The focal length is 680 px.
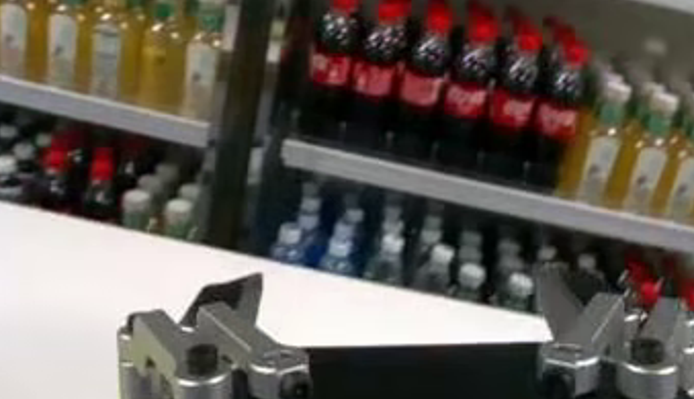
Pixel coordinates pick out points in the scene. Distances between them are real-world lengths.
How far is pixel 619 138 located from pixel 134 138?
2.697 ft

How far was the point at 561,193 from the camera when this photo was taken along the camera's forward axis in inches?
41.21

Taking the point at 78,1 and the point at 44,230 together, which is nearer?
the point at 44,230

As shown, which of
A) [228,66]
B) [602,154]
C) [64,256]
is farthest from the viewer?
[602,154]

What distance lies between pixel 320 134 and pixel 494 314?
556 millimetres

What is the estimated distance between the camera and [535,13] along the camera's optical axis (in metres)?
1.236

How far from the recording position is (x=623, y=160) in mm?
1012

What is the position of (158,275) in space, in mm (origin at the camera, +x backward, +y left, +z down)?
(-509, 136, 54)

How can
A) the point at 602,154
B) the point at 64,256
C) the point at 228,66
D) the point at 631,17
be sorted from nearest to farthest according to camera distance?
1. the point at 64,256
2. the point at 228,66
3. the point at 602,154
4. the point at 631,17

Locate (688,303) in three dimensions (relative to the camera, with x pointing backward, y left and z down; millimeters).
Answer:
(-1064, -545, 166)

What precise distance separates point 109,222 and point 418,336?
766 mm

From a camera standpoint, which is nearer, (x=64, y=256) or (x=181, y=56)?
(x=64, y=256)

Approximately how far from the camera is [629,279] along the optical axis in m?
1.110

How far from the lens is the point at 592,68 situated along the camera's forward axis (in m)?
1.080

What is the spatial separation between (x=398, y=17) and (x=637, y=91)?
38.8 cm

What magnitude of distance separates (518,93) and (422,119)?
0.150 metres

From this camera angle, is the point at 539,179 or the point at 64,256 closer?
the point at 64,256

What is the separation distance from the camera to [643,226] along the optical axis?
1008 millimetres

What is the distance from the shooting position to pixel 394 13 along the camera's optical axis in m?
0.991

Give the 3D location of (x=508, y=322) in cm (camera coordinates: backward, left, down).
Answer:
(-54.1, -12.9, 9.6)

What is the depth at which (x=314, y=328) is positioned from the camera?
0.486m

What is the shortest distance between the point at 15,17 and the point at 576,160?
0.878 m

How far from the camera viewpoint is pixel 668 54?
124.9 cm
